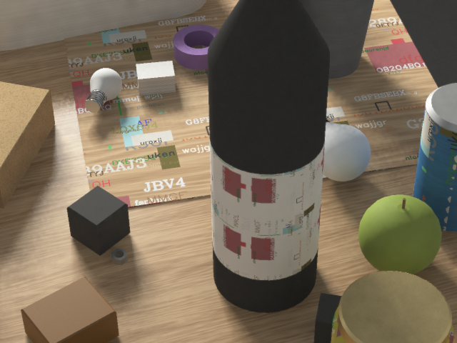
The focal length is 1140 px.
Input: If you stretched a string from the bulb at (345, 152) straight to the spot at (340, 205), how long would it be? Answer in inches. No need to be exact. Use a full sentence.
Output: The distance of the bulb at (345, 152) from the spot at (340, 205) is about 2 inches.
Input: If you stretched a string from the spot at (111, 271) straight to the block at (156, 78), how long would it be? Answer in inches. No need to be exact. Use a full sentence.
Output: The distance of the spot at (111, 271) from the block at (156, 78) is about 10 inches.
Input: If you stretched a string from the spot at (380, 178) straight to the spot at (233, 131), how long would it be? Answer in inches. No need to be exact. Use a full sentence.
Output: The distance of the spot at (380, 178) from the spot at (233, 131) is about 11 inches.
